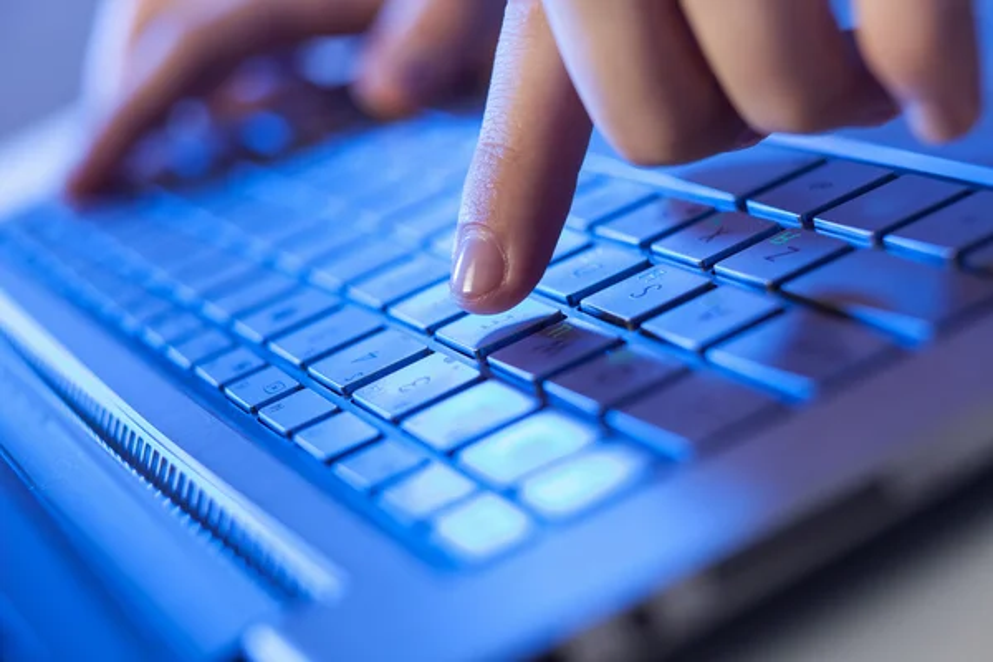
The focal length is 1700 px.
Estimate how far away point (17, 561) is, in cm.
22.3
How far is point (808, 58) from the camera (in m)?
0.215
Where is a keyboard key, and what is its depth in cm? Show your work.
Location: (800, 353)
Edge pixels: (709, 358), (892, 346)
Apparent size = √((892 - 709)² + (358 - 346)²) = 183 px
True size ≈ 2.2 cm
Distance from the camera = focal length × true size / apparent size = 1700 × 2.2 / 183 = 20.4 cm
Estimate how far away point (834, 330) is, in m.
0.205
